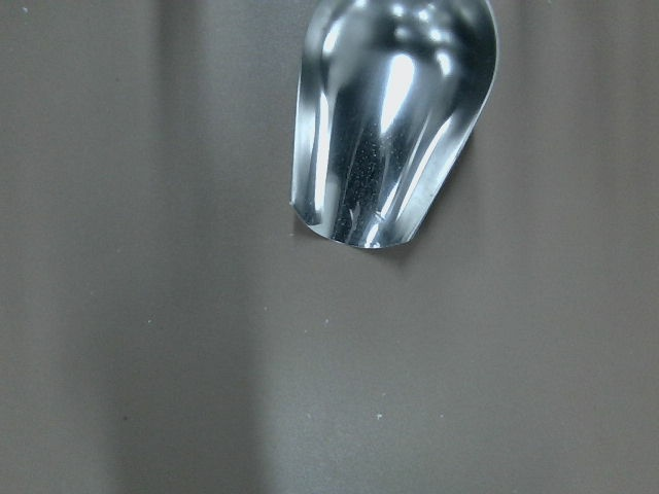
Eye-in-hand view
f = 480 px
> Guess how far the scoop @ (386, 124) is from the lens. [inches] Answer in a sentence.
The distance between the lens and the scoop @ (386, 124) is 10.0 in.
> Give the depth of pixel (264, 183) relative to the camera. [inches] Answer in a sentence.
The estimated depth of pixel (264, 183) from the camera is 10.9 in.
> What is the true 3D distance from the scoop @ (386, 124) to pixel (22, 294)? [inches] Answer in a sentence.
The Euclidean distance from the scoop @ (386, 124) to pixel (22, 294) measures 9.0 in.
